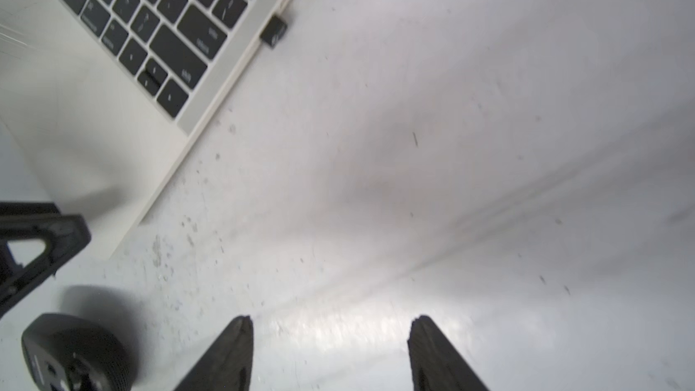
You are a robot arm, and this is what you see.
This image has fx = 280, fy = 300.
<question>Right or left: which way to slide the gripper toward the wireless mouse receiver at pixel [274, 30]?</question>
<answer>left</answer>
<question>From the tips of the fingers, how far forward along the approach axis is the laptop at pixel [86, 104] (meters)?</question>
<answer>0.124 m</answer>
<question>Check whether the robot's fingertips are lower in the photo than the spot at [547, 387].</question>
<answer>no</answer>
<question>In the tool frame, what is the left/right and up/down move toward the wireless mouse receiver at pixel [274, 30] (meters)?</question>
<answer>left 0.032 m; up 0.084 m</answer>
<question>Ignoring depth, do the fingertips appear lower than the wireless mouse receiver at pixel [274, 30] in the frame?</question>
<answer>yes</answer>
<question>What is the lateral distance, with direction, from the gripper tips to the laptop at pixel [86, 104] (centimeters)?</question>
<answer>left 16.8 cm</answer>
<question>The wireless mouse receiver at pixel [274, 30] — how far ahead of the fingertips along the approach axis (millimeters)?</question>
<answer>101 mm</answer>
